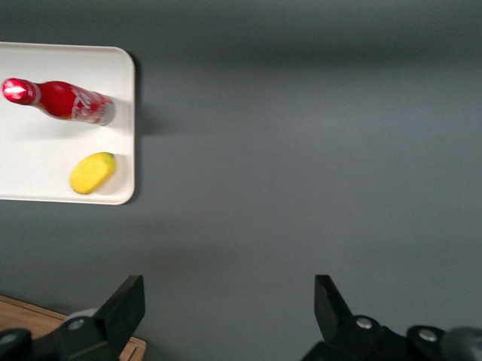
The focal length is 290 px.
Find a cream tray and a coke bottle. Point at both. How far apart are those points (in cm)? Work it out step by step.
Cream tray: pixel (31, 144), depth ≈ 50.4 cm
Coke bottle: pixel (65, 101), depth ≈ 36.9 cm
Difference across the image ≈ 14.9 cm
Depth difference = 50.4 - 36.9 = 13.5 cm
Total distance = sqrt(difference across the image^2 + depth difference^2) = sqrt(14.9^2 + 13.5^2) = 20.1 cm
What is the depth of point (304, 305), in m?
0.537
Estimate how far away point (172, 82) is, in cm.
49.0
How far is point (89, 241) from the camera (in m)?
0.524
